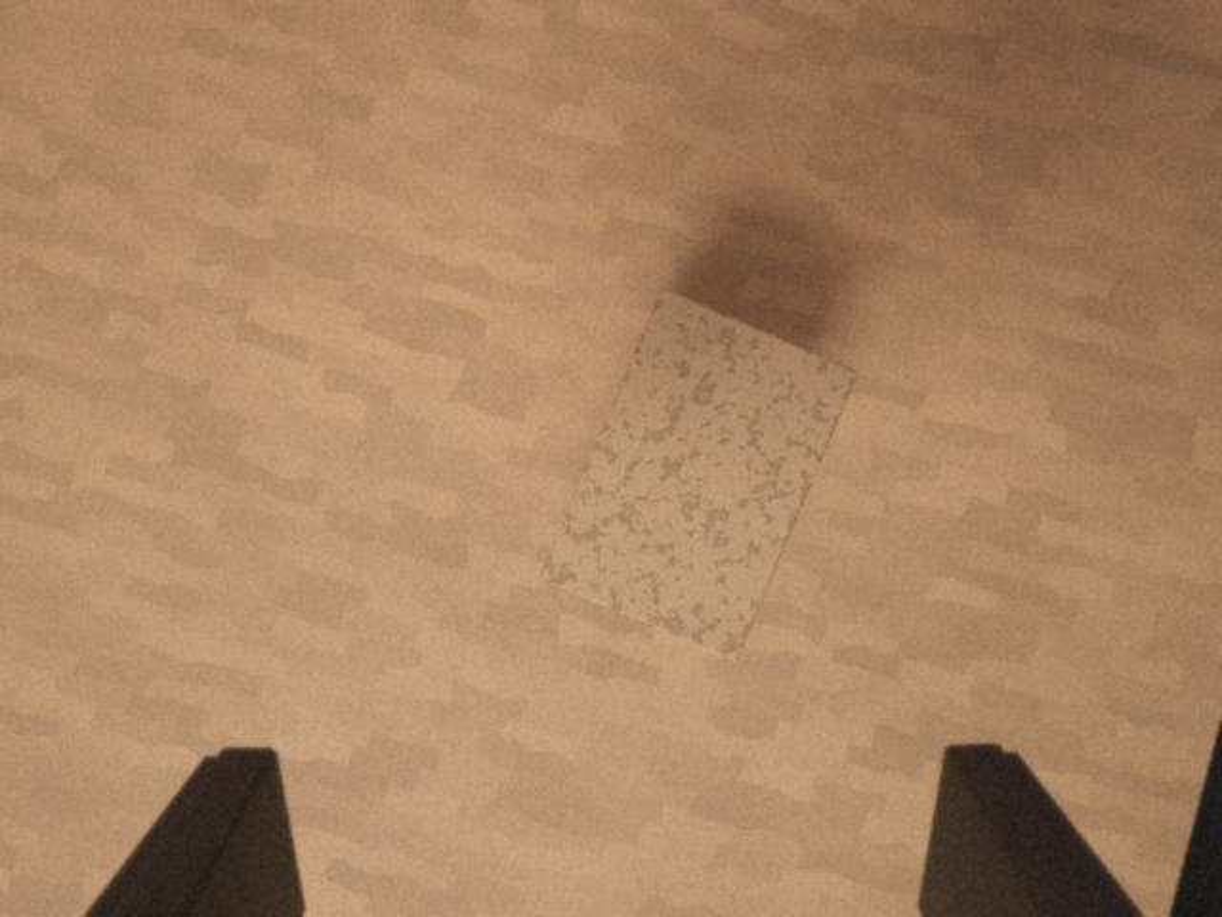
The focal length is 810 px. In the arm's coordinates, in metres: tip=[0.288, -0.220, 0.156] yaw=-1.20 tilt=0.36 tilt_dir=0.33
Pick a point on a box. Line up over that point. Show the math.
Box: at (697, 474)
Where the gripper would land: (601, 577)
Error right in the picture ~ 0.026 m
Error up in the picture ~ 0.039 m
Picture right, in the arm's axes = (cos(yaw), sin(yaw)) = (cos(-1.20), sin(-1.20)) = (0.362, -0.932)
Picture up, in the arm's axes = (-sin(yaw), cos(yaw)) = (0.932, 0.362)
Move = error right * picture right + error up * picture up = 0.026 * (0.362, -0.932) + 0.039 * (0.932, 0.362) = (0.046, -0.010) m
Goal = tip + move = (0.288, -0.220) + (0.046, -0.010) = (0.334, -0.230) m
Length of the move = sqrt(0.046**2 + (-0.010)**2) = 0.047 m
Lined up already (within 0.02 m)? 0.047 >= 0.02, so no
